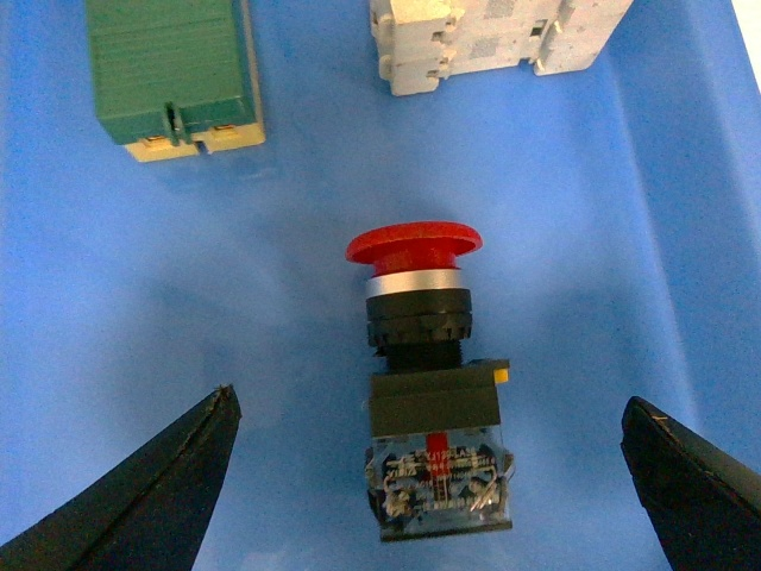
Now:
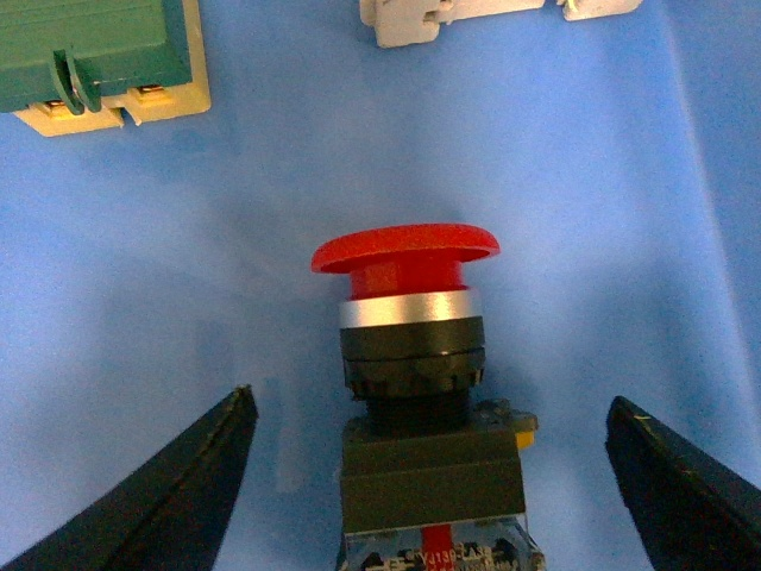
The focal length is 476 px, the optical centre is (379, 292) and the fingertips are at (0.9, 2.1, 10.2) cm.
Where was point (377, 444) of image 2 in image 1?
[394, 376]
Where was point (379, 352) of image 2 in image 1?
[395, 312]
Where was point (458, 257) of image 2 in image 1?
[452, 246]
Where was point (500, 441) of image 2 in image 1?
[481, 375]
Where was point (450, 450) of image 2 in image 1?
[446, 380]
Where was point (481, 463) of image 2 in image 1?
[468, 390]
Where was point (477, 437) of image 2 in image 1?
[465, 371]
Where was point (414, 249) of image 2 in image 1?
[420, 237]
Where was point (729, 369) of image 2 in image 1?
[666, 346]
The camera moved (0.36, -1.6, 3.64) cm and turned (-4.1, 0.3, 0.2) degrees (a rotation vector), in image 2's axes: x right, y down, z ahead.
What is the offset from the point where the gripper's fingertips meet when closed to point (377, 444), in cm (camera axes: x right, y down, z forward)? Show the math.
Same point in image 1: (394, 376)
Lens distortion: small
Without the rotation = (394, 376) rotated by (4.1, -0.3, -0.2) degrees = (392, 341)
Disparity in y = 341 - 444 = -103 px
Pixels from centre = 341 - 292 = 49 px
Depth = (focal length * move down - pixels from centre * move ahead) / disparity = (476 * (-1.6) - 49 * 3.64) / (-103) = (-761.6 - 178.36) / (-103) = -939.96 / (-103) = 9.1 cm
Right of the camera = (x - centre x) * depth / focal length = (377 - 379) * 9.1 / 476 = 0.0 cm
Down from the camera = (y - centre y) * depth / focal length = (444 - 292) * 9.1 / 476 = 2.9 cm
From the fingertips = (right, down, depth) - fingertips = (0.0, 2.9, 9.1) - (0.9, 2.1, 10.2) = (-0.9, 0.8, -1.1) cm
Would the fingertips close on that exact spot? yes
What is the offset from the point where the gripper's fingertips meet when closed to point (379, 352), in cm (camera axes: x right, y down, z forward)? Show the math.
Same point in image 1: (395, 312)
Lens distortion: small
Without the rotation = (395, 312) rotated by (4.1, -0.3, -0.2) degrees = (393, 278)
Disparity in y = 278 - 352 = -74 px
Pixels from centre = 278 - 292 = -14 px
Depth = (focal length * move down - pixels from centre * move ahead) / disparity = (476 * (-1.6) - (-14) * 3.64) / (-74) = (-761.6 - (-50.96)) / (-74) = -710.64 / (-74) = 9.6 cm
Right of the camera = (x - centre x) * depth / focal length = (379 - 379) * 9.6 / 476 = 0.0 cm
Down from the camera = (y - centre y) * depth / focal length = (352 - 292) * 9.6 / 476 = 1.2 cm
From the fingertips = (right, down, depth) - fingertips = (0.0, 1.2, 9.6) - (0.9, 2.1, 10.2) = (-0.9, -0.9, -0.6) cm
Would the fingertips close on that exact spot? maybe
